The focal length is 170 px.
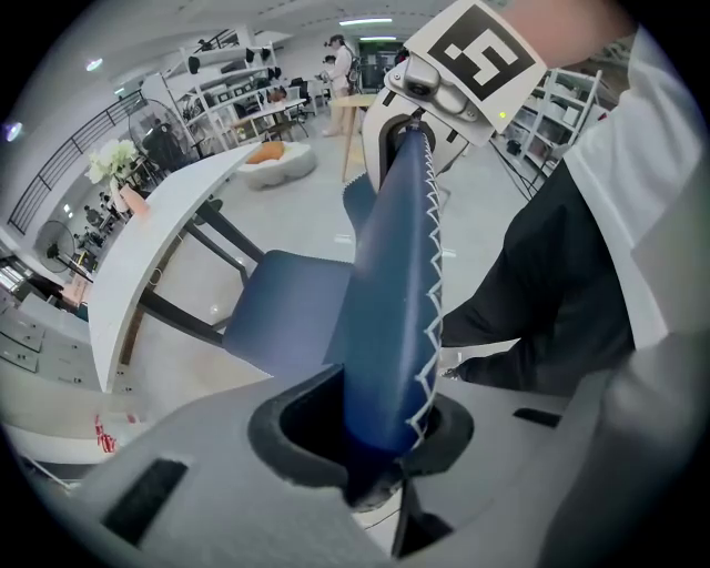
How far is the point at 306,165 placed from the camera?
1494 millimetres

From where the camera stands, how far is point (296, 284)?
1.680 ft

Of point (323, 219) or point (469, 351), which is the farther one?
point (323, 219)

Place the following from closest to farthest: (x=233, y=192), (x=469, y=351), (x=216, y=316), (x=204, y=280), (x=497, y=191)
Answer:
(x=469, y=351) → (x=216, y=316) → (x=204, y=280) → (x=497, y=191) → (x=233, y=192)

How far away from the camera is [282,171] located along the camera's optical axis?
1397 mm

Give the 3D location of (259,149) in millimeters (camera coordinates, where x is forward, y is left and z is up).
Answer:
(358, 265, 374)

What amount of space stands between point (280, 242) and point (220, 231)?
2.276 feet

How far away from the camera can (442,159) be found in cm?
12.9

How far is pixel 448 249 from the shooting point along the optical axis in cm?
104.7

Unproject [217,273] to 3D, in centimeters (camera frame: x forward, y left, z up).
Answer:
(107.9, 104.0, 6.9)

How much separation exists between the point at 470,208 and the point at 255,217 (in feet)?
6.288

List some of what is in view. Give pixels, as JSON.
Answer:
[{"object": "backrest", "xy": [394, 290]}]

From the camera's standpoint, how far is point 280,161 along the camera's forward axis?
1323 millimetres

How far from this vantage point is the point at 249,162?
129.9 centimetres

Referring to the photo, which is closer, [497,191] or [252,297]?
[252,297]

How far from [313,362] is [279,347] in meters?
0.108

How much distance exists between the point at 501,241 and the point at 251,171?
2272 mm

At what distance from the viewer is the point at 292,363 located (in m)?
0.383
